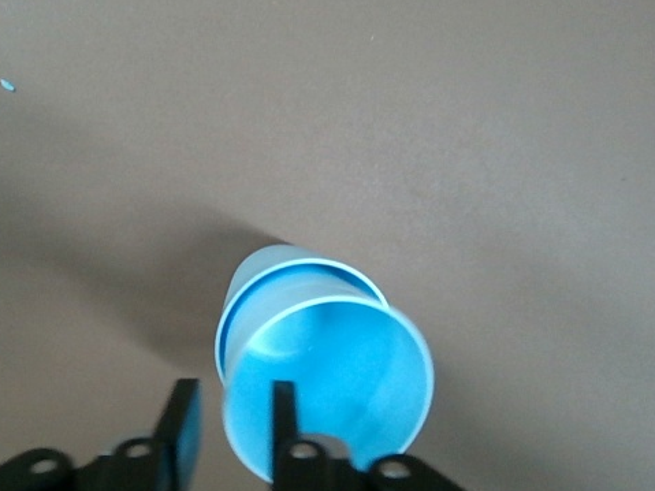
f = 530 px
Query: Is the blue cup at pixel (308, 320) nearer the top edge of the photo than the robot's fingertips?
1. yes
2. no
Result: 1.
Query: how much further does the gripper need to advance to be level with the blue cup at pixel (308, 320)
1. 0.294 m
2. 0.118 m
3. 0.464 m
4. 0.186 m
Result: 2.
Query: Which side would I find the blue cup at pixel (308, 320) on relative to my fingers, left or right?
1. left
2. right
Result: 2.
